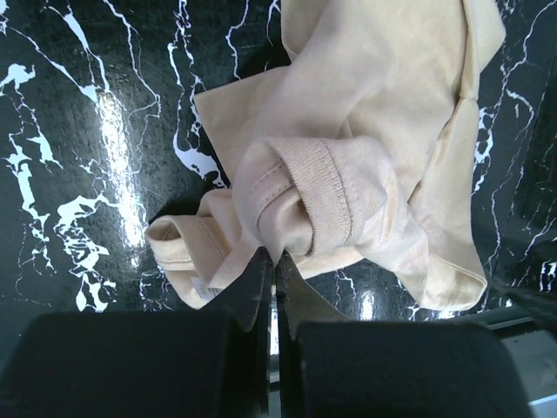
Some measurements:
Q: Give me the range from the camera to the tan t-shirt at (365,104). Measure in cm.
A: About 19.1 cm.
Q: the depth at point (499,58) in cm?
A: Looks like 24.4 cm.
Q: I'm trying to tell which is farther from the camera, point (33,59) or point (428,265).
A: Looks like point (428,265).
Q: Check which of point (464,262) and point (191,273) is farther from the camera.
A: The more distant is point (464,262).
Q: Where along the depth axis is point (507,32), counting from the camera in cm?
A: Around 23.8 cm.
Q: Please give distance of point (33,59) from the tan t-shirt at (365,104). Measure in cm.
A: It's about 18.0 cm.
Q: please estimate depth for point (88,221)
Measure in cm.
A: 21.4 cm or so.
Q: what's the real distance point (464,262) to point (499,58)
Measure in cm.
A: About 16.0 cm apart.
